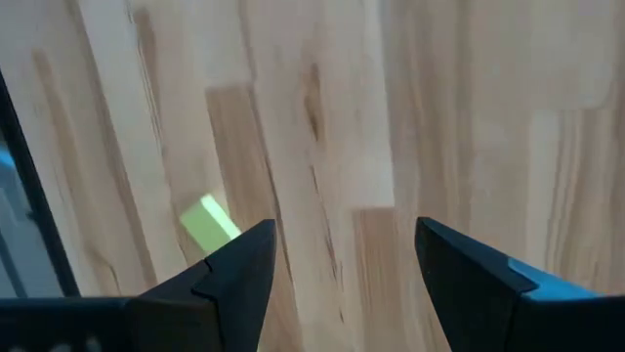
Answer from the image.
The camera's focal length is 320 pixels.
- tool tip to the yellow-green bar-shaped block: 18.0 cm
